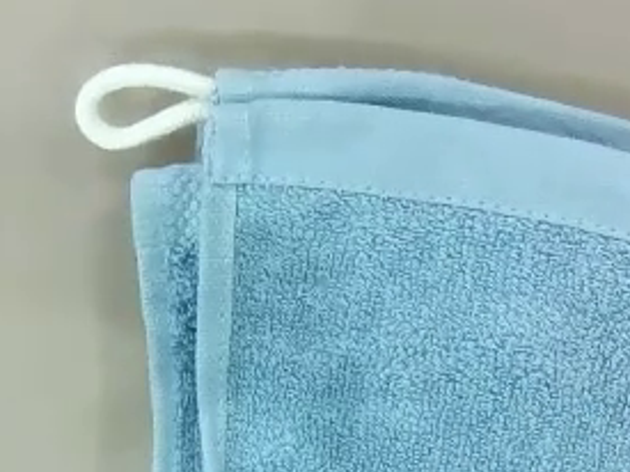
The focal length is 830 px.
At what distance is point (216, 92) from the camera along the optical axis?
175 millimetres

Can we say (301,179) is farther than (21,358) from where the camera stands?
No

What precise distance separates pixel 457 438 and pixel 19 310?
0.113 m

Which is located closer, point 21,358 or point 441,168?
point 441,168

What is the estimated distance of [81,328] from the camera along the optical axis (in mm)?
202

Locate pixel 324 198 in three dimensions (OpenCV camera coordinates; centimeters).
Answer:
(0.2, -0.8, 17.6)

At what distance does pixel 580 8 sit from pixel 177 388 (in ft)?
0.427

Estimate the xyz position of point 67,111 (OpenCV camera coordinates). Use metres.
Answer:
(-0.059, -0.031, 0.195)

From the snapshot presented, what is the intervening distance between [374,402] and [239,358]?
32 millimetres

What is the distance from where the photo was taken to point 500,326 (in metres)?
0.180

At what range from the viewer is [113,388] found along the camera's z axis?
0.667ft

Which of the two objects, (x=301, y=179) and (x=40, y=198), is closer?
(x=301, y=179)

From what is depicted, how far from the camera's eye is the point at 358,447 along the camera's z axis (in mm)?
185

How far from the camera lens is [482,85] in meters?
0.177

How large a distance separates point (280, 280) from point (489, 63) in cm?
7.0

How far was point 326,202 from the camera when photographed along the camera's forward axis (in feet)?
0.577

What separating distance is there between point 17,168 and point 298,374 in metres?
0.086

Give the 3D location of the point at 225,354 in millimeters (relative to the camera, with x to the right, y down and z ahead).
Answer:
(-20, 26, 181)

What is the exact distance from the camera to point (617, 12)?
18.6 centimetres

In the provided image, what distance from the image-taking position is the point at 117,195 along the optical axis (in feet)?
0.646

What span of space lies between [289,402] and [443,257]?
1.85 inches
